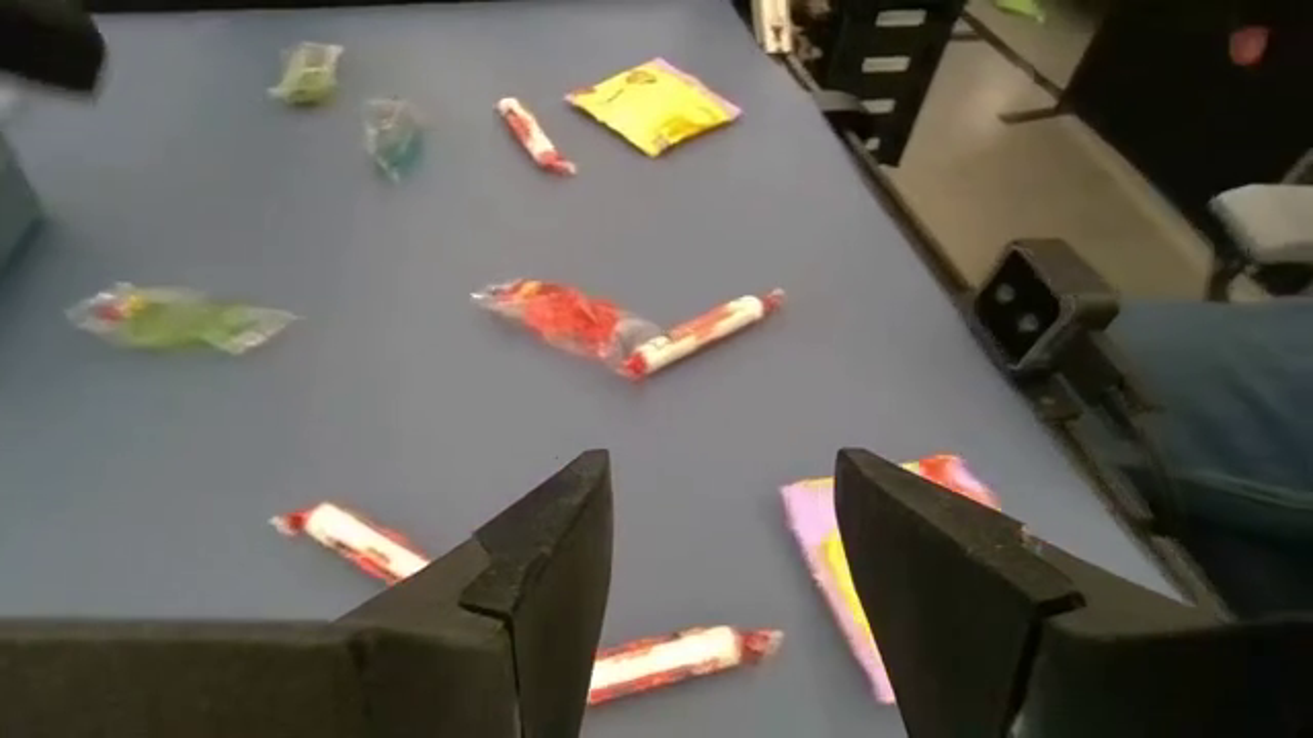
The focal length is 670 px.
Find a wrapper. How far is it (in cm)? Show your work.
Position in the image: (138, 316)
Endpoints: (68, 310), (281, 328)
Size in the image = √((281 − 68)² + (328 − 310)²) = 214 px
True size ≈ 9.4 cm
Distance = focal length × true size ÷ size in the image = 670 × 9.4 ÷ 214 = 29.4 cm
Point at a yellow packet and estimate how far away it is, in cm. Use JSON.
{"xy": [649, 103], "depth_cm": 42.1}
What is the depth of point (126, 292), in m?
0.279
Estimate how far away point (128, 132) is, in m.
0.374
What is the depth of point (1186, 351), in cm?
38.9
